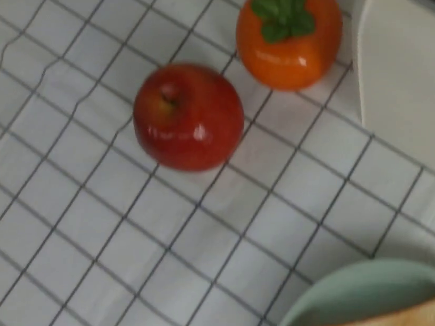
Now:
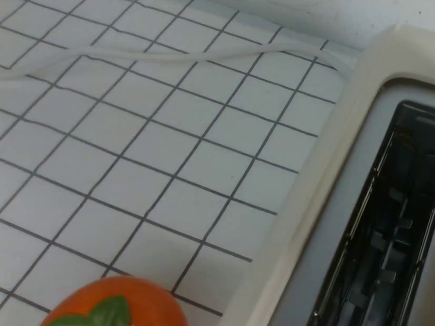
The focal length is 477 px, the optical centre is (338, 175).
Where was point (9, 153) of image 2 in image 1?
out of view
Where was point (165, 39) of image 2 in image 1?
out of view
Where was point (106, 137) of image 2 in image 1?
out of view
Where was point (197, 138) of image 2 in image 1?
out of view
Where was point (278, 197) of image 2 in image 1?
out of view
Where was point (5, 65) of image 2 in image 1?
out of view
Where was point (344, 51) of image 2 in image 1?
out of view
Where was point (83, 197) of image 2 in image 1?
out of view
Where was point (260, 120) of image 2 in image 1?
out of view
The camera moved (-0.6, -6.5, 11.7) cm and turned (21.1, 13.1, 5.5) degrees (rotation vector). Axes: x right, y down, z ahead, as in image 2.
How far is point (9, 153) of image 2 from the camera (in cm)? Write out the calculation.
In image 1: out of view, so can't triangulate
Estimated depth ~ 37.7 cm
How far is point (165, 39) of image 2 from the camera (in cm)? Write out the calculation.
In image 1: out of view, so can't triangulate
Estimated depth ~ 46.9 cm
